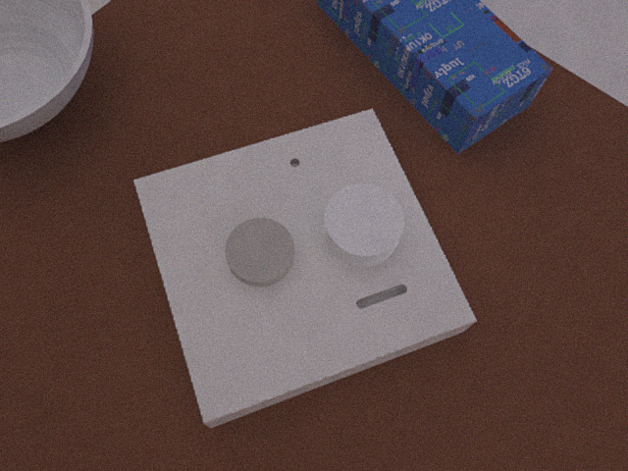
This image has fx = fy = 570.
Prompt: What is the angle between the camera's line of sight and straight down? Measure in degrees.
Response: About 23 deg.

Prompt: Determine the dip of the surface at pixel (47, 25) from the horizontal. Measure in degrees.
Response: About 50 deg.

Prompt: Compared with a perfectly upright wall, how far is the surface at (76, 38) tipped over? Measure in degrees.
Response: About 36 deg.

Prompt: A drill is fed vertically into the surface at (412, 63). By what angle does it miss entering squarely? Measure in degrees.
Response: About 89 deg.

